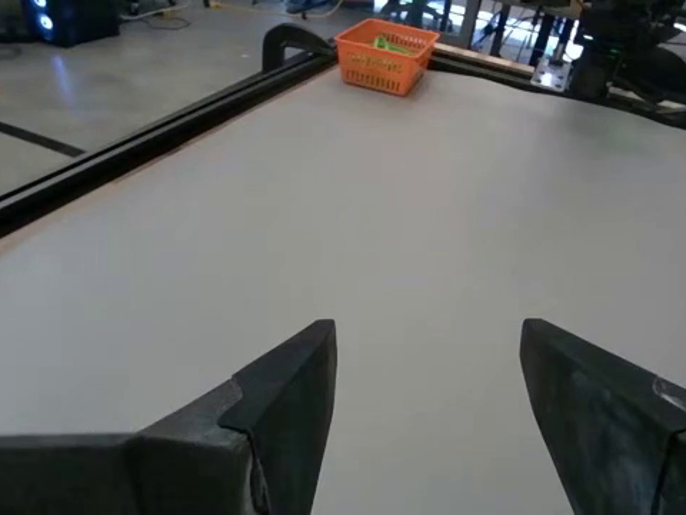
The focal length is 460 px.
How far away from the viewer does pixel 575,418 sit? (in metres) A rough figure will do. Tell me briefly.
In this image, the depth of pixel 575,418 is roughly 0.08 metres.

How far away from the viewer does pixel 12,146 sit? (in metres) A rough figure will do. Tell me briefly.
In this image, the depth of pixel 12,146 is roughly 2.03 metres.

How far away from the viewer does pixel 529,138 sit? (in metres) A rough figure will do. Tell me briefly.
In this image, the depth of pixel 529,138 is roughly 0.56 metres.

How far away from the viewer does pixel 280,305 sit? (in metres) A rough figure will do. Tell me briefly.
In this image, the depth of pixel 280,305 is roughly 0.31 metres.

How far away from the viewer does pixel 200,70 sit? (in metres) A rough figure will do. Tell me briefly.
In this image, the depth of pixel 200,70 is roughly 2.93 metres.

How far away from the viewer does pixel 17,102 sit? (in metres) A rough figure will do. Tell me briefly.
In this image, the depth of pixel 17,102 is roughly 2.36 metres.

